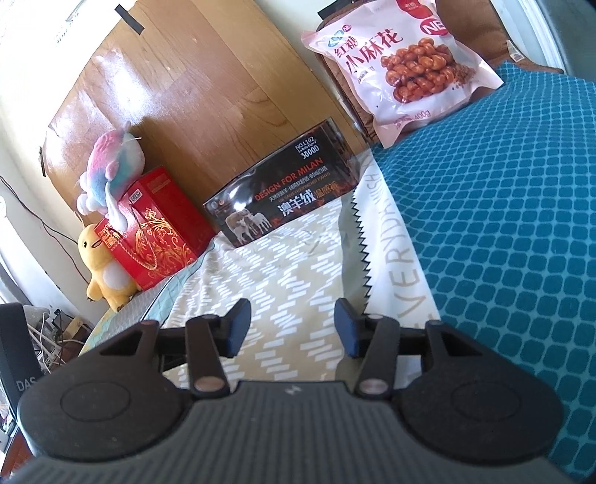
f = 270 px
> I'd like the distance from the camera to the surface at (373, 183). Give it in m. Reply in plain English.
Somewhere near 0.277 m.
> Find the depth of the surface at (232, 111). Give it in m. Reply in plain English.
0.450 m from the camera.
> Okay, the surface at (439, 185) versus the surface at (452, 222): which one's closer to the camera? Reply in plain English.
The nearer one is the surface at (452, 222).
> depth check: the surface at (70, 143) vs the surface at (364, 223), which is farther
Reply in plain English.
I think the surface at (70, 143).
